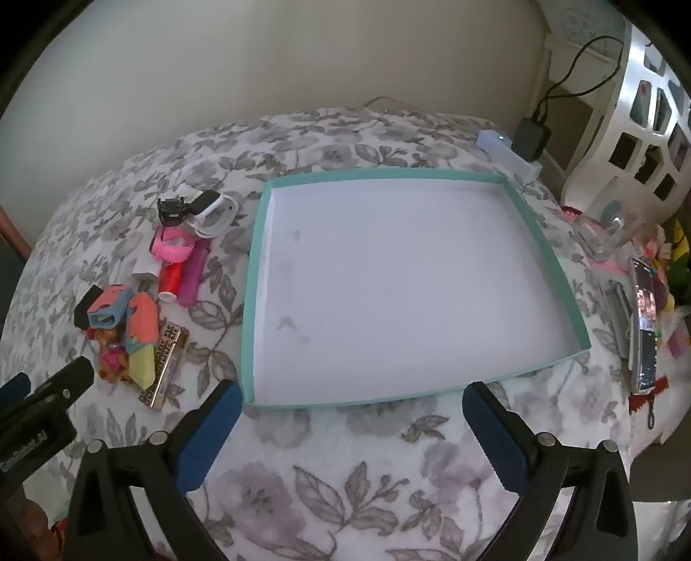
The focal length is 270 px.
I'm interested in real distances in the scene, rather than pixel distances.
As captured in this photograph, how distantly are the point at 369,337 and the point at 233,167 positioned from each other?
32.0cm

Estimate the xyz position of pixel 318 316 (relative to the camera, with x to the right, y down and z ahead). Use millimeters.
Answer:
(-26, 10, 216)

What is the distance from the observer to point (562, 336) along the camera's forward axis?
0.652 ft

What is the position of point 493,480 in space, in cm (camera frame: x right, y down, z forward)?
(11.1, 13.7, 15.0)

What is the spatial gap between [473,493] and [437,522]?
35 mm

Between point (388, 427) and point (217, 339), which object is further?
point (217, 339)

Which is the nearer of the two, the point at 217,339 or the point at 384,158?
the point at 217,339

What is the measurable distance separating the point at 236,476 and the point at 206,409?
0.135 metres

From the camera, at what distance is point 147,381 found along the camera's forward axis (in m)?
0.167

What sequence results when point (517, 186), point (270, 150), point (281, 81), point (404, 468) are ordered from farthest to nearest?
point (281, 81)
point (270, 150)
point (517, 186)
point (404, 468)

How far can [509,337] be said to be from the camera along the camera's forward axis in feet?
0.666

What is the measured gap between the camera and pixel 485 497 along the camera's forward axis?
0.472ft

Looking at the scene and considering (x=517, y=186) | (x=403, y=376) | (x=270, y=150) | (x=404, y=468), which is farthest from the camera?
(x=270, y=150)

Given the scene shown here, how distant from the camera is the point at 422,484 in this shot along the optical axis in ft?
0.509

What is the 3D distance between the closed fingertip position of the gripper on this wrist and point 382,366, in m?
0.072

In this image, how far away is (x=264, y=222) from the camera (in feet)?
0.800

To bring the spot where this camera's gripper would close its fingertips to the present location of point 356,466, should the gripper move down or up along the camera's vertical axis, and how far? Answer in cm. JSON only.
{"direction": "down", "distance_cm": 7.8}

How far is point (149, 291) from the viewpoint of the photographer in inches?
9.28

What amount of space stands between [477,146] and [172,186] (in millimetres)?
505

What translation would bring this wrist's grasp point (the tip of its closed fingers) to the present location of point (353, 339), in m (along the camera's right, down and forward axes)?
(0.002, -0.009, 0.077)

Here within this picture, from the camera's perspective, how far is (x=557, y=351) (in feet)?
0.636

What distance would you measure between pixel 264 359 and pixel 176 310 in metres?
0.114

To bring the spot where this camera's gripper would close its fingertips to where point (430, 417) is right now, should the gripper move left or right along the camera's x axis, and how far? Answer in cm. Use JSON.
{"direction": "right", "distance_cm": 5.9}

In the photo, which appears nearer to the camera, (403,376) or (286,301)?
(403,376)

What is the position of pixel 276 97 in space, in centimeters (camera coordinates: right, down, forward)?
(-15.1, -42.6, 41.0)

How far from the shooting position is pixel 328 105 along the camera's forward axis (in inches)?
17.22

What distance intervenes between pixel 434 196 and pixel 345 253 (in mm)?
136
